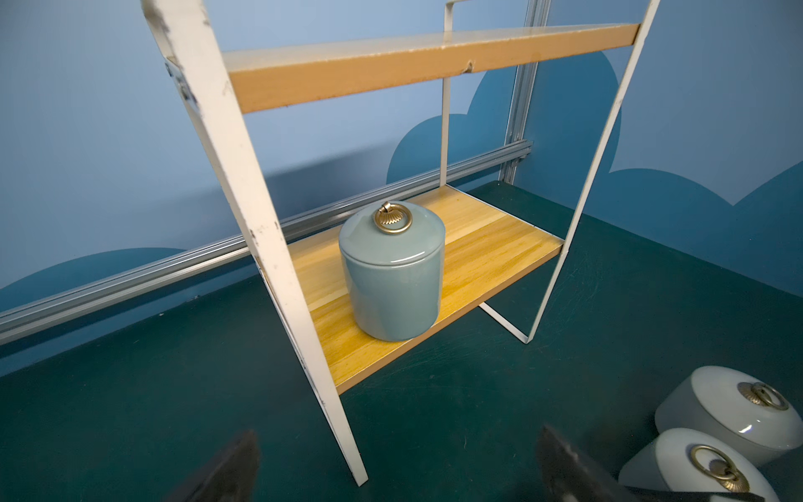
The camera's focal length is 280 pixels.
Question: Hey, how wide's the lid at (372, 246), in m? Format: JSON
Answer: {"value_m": 0.042}

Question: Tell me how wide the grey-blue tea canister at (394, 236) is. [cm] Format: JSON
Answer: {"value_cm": 6.6}

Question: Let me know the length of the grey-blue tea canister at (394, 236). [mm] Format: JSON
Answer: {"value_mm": 93}

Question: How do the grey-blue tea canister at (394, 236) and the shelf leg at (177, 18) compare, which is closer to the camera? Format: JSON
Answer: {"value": "shelf leg"}

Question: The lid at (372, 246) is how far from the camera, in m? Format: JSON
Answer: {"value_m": 0.174}

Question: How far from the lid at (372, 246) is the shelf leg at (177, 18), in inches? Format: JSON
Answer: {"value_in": 4.7}

